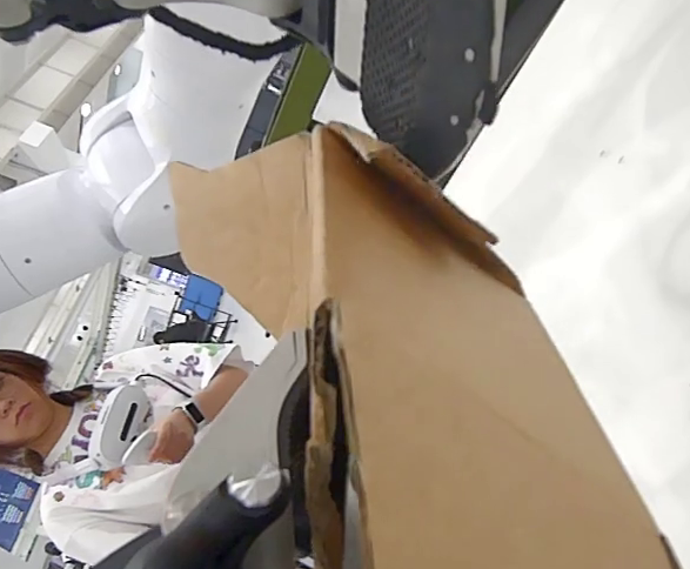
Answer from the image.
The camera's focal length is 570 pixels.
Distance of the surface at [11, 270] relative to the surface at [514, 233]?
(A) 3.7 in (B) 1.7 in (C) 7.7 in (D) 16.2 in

(D)

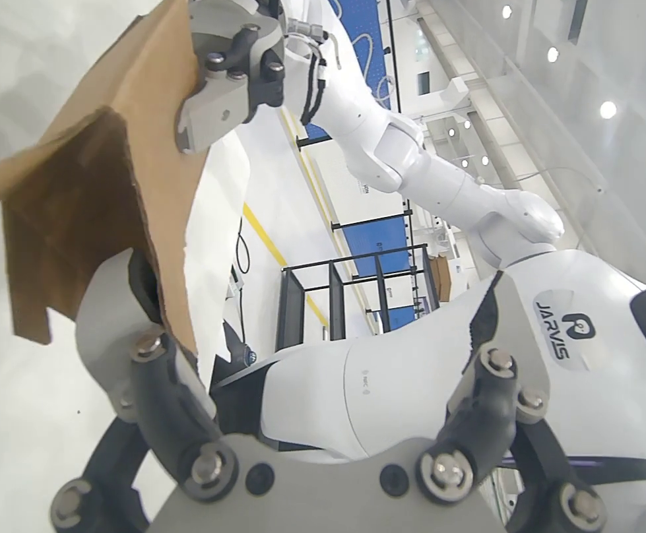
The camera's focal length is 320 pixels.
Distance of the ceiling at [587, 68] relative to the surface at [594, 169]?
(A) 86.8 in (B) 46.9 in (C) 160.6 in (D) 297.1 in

(B)

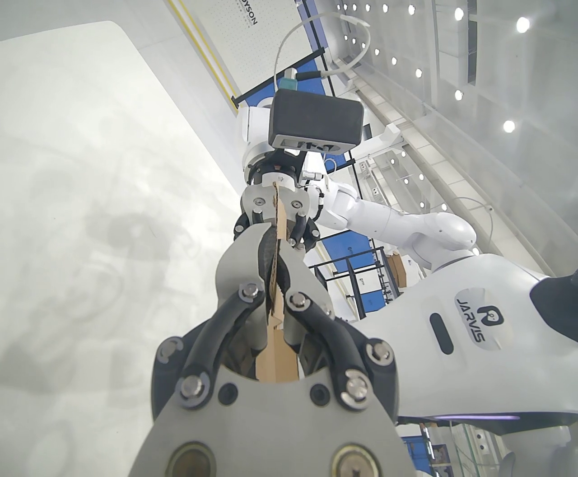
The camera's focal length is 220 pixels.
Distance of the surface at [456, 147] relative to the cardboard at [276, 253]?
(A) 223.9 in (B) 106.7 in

(A)

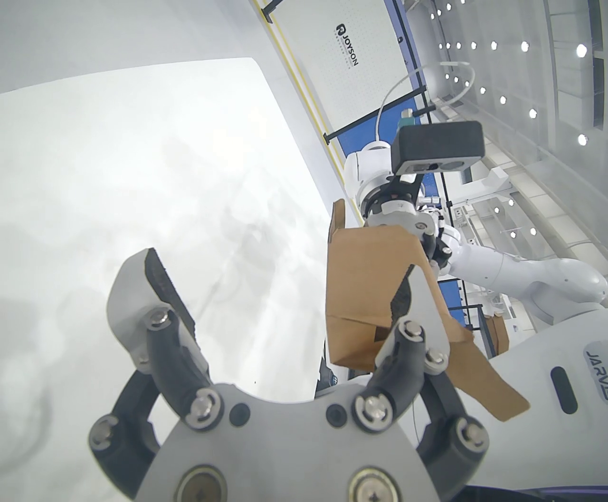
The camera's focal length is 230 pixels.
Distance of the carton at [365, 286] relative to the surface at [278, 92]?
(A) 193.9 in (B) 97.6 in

(B)

